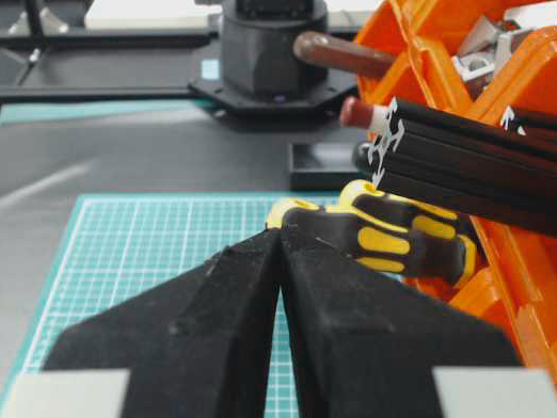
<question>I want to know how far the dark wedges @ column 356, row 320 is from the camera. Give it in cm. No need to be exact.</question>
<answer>Estimated at 9 centimetres.</answer>
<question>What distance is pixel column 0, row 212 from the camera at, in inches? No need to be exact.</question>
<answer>Close to 22 inches.</answer>
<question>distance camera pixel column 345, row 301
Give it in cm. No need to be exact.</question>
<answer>It's 10 centimetres away.</answer>
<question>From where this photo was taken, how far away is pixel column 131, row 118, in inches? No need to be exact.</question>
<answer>About 27 inches.</answer>
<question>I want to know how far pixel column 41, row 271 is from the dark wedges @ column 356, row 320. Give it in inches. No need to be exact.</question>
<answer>I get 18 inches.</answer>
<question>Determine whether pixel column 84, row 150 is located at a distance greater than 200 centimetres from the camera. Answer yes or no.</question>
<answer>No.</answer>
